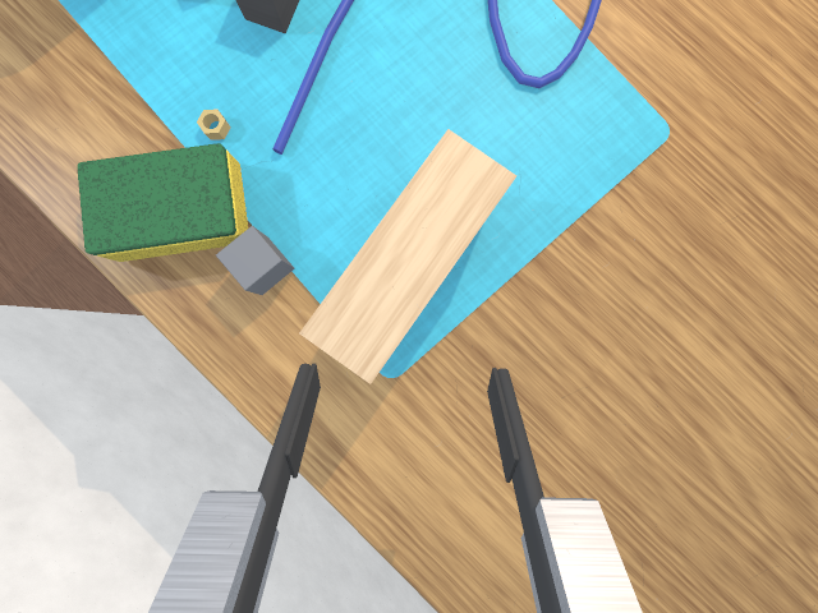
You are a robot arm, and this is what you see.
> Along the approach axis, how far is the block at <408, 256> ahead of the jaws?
2.4 inches
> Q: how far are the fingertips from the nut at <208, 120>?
8.9 inches
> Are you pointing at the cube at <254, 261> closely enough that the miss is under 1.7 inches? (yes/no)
no
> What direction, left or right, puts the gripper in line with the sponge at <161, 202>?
left
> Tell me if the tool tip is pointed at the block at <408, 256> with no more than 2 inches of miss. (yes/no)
yes
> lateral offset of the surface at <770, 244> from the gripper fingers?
right: 9.9 inches
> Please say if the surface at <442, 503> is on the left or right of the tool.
right
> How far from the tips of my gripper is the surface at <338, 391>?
4.4 inches
